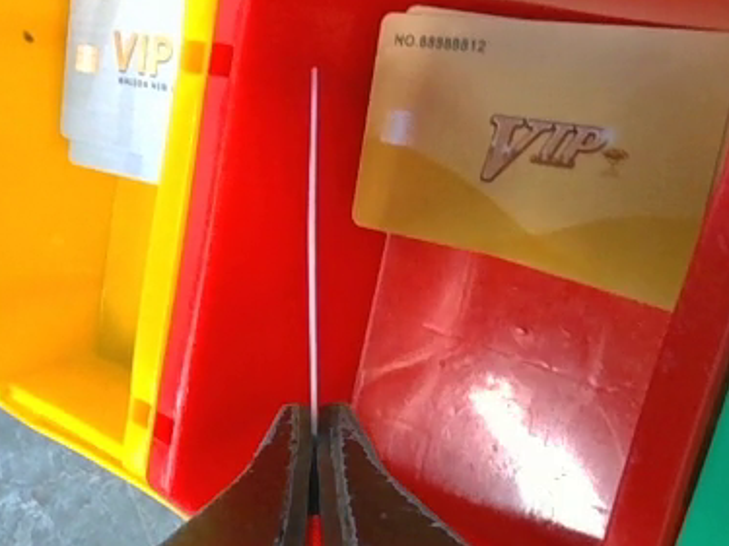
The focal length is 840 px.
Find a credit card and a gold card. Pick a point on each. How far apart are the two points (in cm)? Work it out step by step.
Credit card: pixel (125, 0), depth ≈ 26.0 cm
Gold card: pixel (549, 125), depth ≈ 18.7 cm
Difference in the image plane ≈ 12.5 cm
Depth difference = 26.0 − 18.7 = 7.3 cm
Straight-line distance = √(difference in the image plane² + depth difference²) = √(12.5² + 7.3²) = 14.5 cm
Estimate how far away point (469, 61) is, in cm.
19.7
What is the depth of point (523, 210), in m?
0.193
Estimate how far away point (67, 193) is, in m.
0.300
